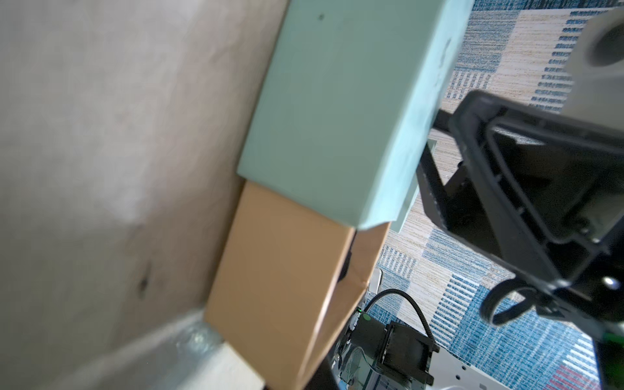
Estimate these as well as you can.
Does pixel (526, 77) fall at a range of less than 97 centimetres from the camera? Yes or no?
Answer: yes
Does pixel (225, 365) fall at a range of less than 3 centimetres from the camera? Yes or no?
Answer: no
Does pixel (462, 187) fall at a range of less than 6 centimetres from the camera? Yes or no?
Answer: no
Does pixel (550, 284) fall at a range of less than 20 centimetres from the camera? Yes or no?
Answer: yes
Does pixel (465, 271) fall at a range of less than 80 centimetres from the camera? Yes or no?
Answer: yes
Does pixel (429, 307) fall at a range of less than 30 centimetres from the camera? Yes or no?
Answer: no
